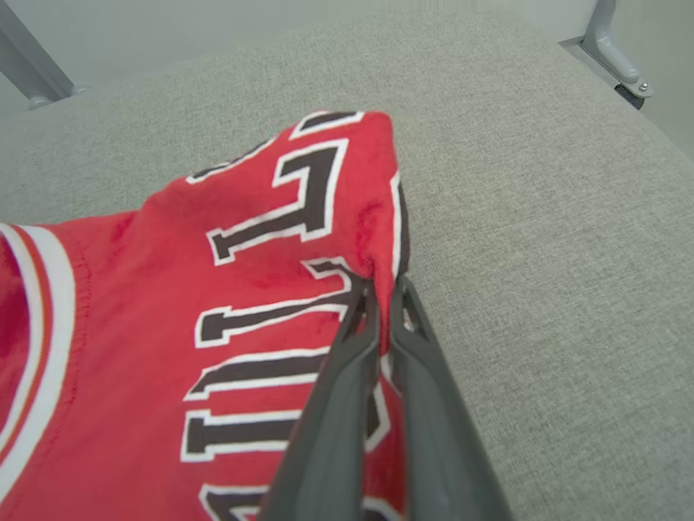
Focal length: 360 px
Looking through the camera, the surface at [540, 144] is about 20.1 centimetres away.
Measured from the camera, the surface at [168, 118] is 24.5 centimetres away.
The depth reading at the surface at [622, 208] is 17.5 centimetres.
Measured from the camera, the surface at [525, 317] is 15.3 centimetres away.
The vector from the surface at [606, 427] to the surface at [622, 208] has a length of 11.1 centimetres.
